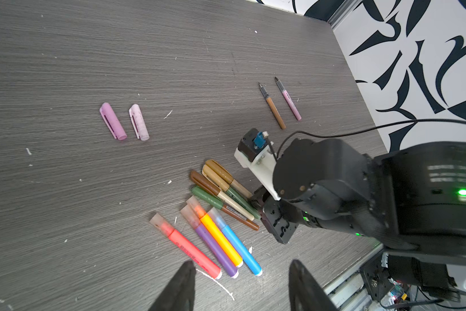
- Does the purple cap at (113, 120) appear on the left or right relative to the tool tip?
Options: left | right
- left
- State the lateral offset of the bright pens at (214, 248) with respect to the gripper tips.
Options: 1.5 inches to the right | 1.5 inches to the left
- 1.5 inches to the left
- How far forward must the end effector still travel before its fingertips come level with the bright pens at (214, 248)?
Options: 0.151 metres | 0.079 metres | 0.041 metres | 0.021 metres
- 0.151 metres
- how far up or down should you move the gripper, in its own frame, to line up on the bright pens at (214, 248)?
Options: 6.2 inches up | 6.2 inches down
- 6.2 inches down
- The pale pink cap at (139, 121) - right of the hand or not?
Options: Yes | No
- No
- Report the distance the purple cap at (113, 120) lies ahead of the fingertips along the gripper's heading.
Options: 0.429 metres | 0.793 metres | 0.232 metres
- 0.232 metres
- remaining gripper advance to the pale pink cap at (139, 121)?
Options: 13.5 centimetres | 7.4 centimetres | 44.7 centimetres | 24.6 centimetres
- 24.6 centimetres
